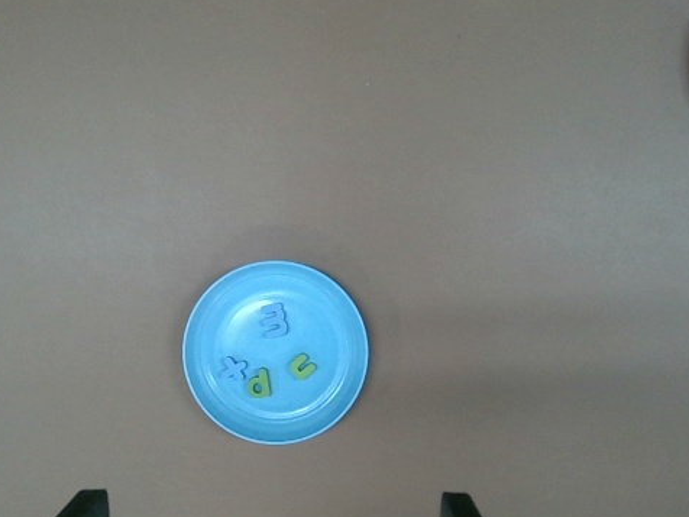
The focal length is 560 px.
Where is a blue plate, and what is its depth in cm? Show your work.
Position in the image: (326, 393)
Edges: (183, 352), (369, 352)
Apparent span = 369 - 183 = 186 px
Real span ≈ 20.2 cm
Depth = focal length × real span / apparent span = 560 × 20.2 / 186 = 60.8 cm
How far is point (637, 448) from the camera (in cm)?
64.3
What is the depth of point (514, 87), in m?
0.610
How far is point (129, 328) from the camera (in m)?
0.628
